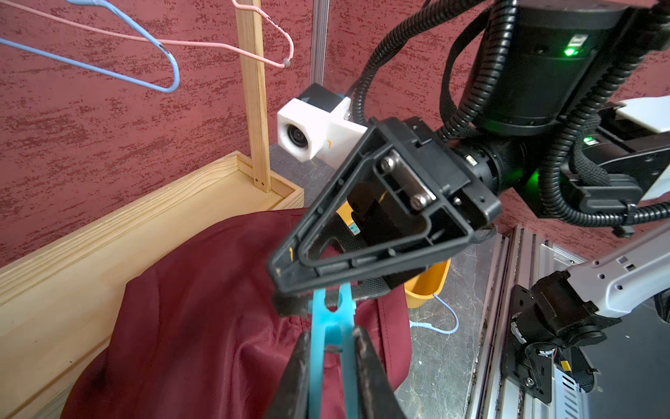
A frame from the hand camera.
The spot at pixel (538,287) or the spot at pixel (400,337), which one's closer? The spot at pixel (400,337) sits closer.
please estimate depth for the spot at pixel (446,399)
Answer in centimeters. Depth: 36 centimetres.
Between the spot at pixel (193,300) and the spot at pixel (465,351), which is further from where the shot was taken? The spot at pixel (465,351) lies farther out.
